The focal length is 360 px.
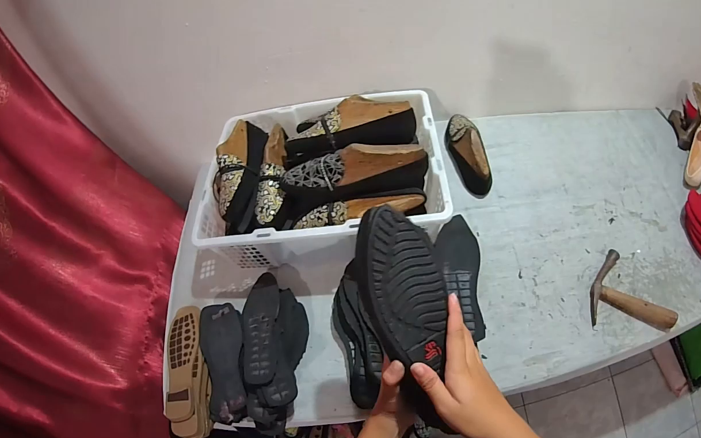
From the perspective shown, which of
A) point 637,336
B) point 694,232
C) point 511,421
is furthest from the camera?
point 694,232

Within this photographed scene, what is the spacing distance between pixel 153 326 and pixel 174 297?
0.412 feet

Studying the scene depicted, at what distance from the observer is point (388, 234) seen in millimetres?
327

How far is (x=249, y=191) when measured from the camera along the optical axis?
2.105ft

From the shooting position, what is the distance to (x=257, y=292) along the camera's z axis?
0.650 meters

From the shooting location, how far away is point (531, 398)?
106.7 cm

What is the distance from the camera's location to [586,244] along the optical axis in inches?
24.67

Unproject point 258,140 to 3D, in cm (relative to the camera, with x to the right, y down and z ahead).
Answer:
(-18.6, -15.4, 68.0)

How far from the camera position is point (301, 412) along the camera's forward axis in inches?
21.59

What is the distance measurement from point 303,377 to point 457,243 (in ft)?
1.240

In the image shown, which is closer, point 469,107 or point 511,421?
point 511,421

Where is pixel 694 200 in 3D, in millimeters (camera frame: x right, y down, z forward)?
(820, -49, 552)

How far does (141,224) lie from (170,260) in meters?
0.120

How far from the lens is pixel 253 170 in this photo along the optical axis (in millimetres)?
635

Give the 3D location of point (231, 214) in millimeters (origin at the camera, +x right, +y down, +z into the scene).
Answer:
(-226, -9, 645)

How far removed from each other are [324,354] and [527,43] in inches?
31.37

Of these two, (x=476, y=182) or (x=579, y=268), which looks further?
(x=476, y=182)

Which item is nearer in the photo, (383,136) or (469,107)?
(383,136)

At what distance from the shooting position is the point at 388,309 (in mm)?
317

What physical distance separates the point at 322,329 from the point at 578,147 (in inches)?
29.90

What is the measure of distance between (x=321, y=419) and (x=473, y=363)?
355 millimetres

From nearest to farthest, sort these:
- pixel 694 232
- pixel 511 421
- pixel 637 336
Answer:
pixel 511 421
pixel 637 336
pixel 694 232

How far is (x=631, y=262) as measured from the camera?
1.882ft
